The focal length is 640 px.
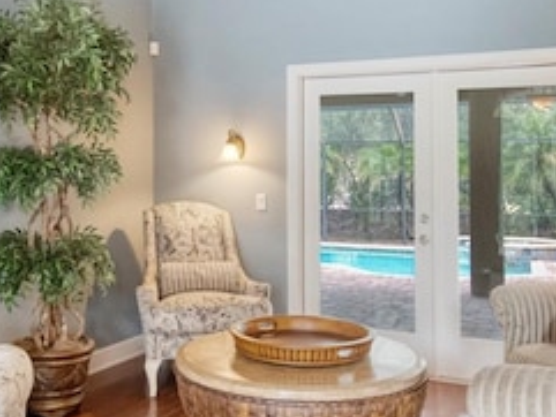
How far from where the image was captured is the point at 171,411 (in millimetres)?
3670

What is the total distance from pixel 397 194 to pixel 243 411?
2407 millimetres

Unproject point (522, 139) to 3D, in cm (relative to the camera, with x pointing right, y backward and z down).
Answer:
(150, -410, -45)

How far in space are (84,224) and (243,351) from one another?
1911 mm

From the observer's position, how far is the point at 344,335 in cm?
290

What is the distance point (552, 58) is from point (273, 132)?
6.06ft

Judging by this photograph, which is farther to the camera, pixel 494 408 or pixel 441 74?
pixel 441 74

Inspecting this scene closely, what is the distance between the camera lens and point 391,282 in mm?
4491

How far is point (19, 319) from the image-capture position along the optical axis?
3633 millimetres

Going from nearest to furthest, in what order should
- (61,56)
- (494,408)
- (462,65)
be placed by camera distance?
(494,408) → (61,56) → (462,65)

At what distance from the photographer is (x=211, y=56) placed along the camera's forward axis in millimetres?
4713

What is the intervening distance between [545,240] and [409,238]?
32.1 inches

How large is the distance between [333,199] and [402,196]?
1.60ft

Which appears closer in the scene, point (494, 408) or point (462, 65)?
point (494, 408)

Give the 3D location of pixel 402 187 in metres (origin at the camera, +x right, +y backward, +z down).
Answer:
(0.82, -4.40, -0.16)

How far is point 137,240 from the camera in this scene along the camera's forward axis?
15.5 feet

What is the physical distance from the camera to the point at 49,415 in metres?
3.35

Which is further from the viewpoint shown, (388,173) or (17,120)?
(388,173)

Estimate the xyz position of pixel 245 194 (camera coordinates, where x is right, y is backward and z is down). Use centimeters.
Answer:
(-26, -470, -12)

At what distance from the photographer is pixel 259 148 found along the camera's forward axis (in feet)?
15.2

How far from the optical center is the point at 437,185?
14.1 feet

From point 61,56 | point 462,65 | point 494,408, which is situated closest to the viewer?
point 494,408

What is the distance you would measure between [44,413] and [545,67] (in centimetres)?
350
